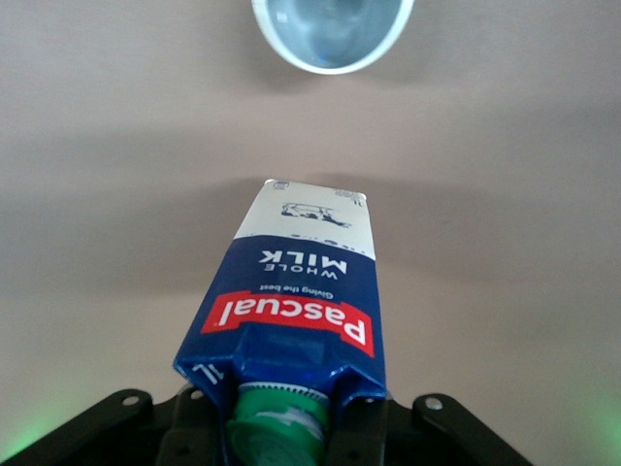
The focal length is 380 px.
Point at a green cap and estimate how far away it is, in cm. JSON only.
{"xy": [277, 427], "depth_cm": 9.7}
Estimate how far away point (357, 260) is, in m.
0.16
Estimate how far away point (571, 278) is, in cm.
35.7
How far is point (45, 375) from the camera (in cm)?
42.8
